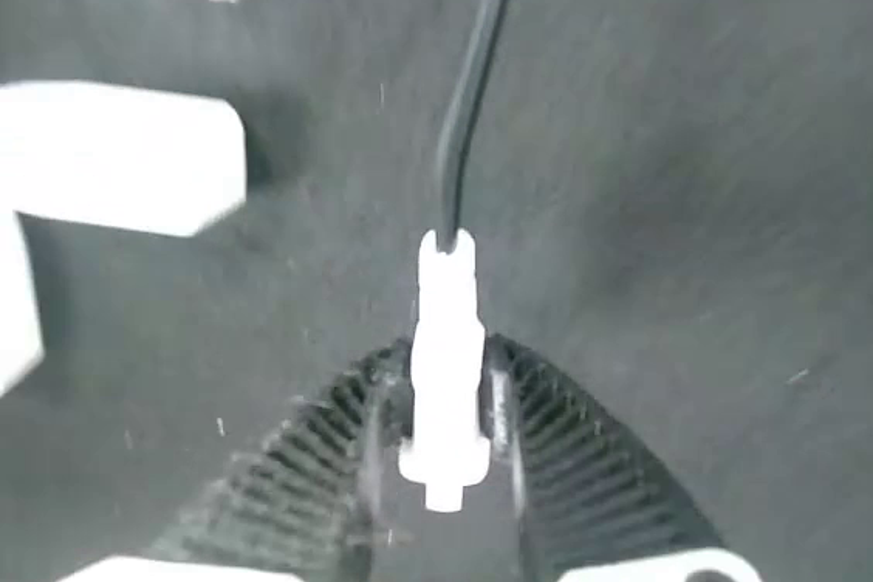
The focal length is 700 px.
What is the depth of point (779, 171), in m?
0.162
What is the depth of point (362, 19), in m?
0.152
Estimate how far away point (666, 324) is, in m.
0.177
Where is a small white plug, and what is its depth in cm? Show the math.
Position in the image: (449, 367)
Opposite edges: (410, 370), (480, 370)
Span in the image = 480 - 410 = 70 px
Physical span ~ 1.2 cm
Depth = focal length * physical span / span in the image = 700 * 1.2 / 70 = 12.0 cm
